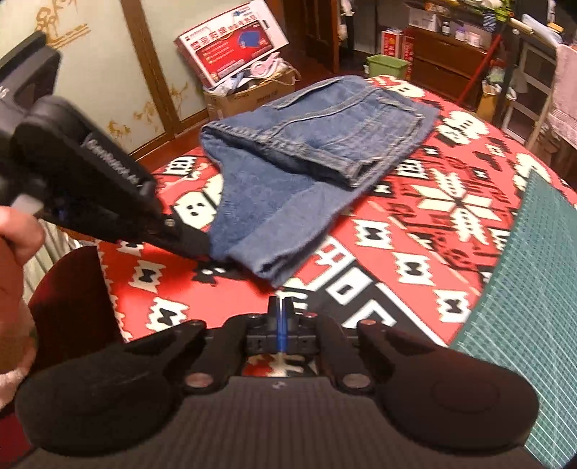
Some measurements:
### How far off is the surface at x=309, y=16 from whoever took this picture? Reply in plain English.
173.3 cm or so.

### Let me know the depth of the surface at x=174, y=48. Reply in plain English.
I'd say 105.6 cm.

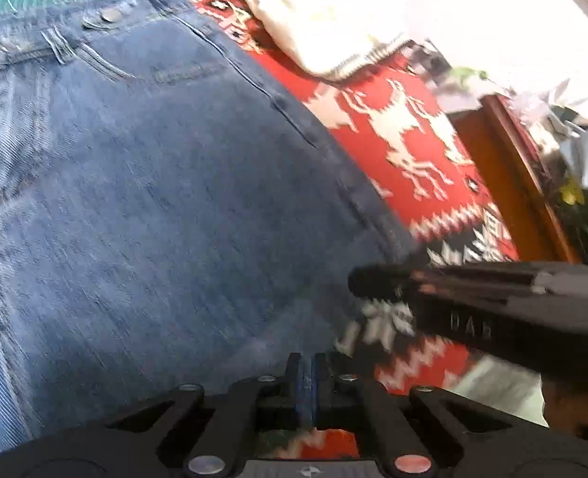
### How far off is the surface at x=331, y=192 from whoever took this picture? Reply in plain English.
25.5 cm or so.

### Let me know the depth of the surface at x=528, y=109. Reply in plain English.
I'd say 66.3 cm.

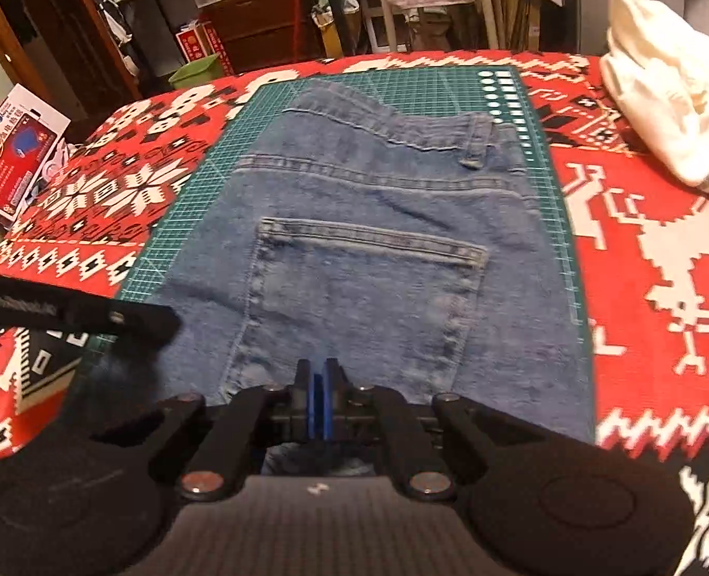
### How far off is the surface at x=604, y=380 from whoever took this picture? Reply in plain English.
15.4 cm or so.

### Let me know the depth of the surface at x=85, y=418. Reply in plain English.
I'd say 17.4 cm.

